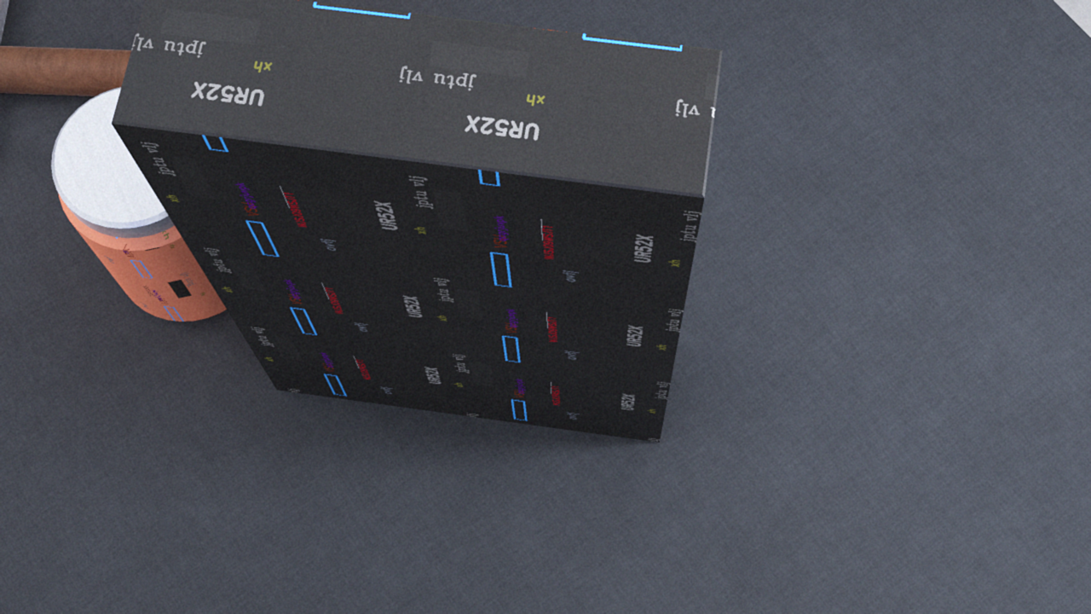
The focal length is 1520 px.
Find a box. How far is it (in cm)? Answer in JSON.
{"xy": [432, 201], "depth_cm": 51.3}
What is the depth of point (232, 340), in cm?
77.2
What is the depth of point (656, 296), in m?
0.564
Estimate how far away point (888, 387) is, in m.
0.756
